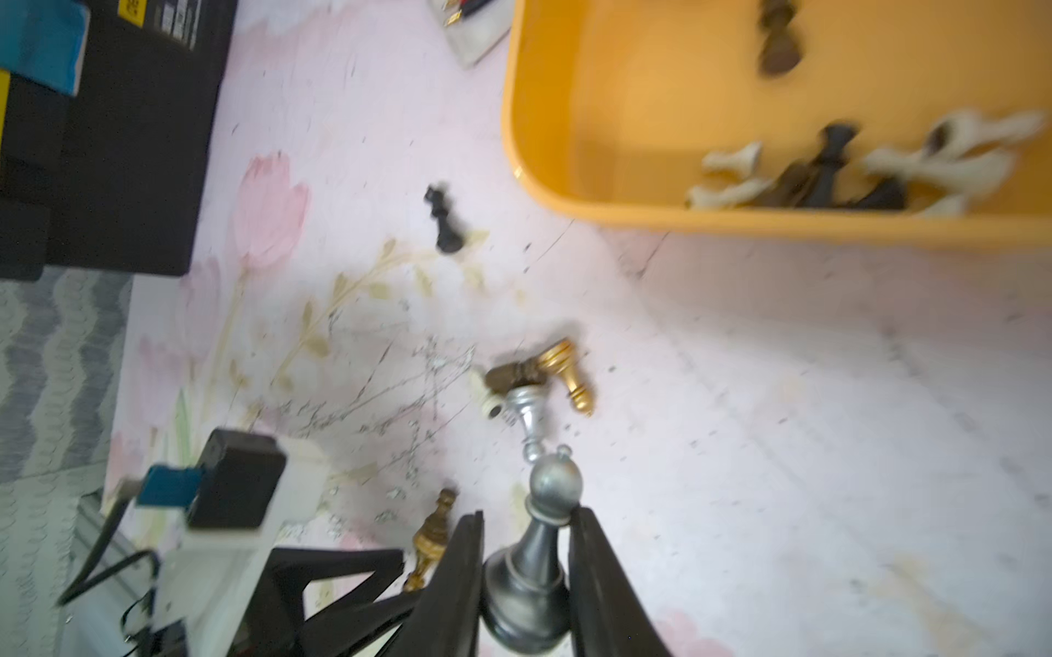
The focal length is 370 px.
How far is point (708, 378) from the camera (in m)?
0.19
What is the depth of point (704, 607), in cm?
18.5
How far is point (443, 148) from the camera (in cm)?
26.7
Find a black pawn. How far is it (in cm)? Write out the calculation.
Location: (451, 242)
Edges: (427, 190), (454, 252)
Apparent size = sqrt((454 - 427)^2 + (252 - 190)^2) = 68 px
Actual size: about 4.5 cm
Depth = focal length * actual size / apparent size = 370 * 4.5 / 68 = 24.5 cm
